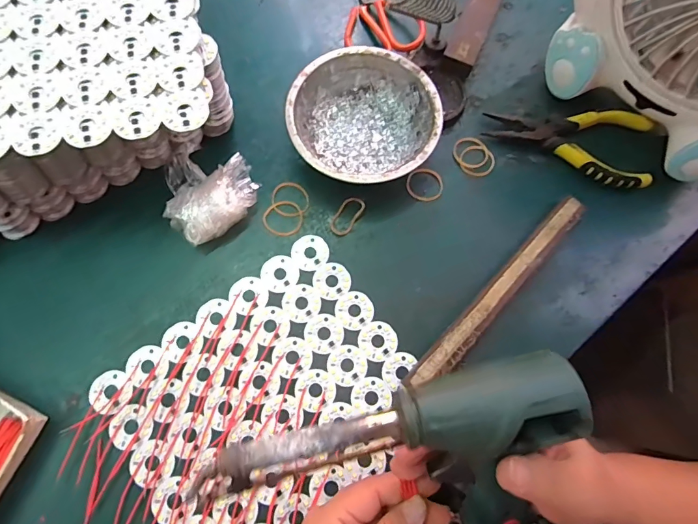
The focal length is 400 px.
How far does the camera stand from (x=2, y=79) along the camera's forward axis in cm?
26.2

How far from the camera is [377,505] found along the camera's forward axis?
23.6cm

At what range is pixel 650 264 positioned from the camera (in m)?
0.347

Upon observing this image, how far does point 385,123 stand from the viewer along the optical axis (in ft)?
1.210

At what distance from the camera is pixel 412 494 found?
9.46 inches

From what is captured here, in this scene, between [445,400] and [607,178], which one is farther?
[607,178]

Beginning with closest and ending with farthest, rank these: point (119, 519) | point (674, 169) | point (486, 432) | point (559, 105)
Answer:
point (486, 432), point (119, 519), point (674, 169), point (559, 105)

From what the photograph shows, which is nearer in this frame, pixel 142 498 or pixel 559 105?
pixel 142 498

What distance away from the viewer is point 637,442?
84.5 cm

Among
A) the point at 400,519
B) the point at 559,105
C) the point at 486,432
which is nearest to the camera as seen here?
the point at 486,432

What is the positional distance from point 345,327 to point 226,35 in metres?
0.306

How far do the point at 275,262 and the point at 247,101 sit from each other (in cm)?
16.0

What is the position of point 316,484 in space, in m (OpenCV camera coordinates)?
(-0.024, 0.162, 0.291)

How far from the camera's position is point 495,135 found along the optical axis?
37.1 centimetres

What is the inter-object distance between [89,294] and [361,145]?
26.1cm

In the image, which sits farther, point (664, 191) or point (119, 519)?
point (664, 191)

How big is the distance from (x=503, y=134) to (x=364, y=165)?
133 mm

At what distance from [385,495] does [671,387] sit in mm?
783

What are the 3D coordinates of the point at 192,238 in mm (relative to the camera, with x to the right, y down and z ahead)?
(-125, -19, 318)

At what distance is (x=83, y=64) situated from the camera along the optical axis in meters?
0.268

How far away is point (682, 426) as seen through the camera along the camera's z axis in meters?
0.751

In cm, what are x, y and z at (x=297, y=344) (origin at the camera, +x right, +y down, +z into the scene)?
(-4.1, 6.5, 31.8)

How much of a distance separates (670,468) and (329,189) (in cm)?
31.6
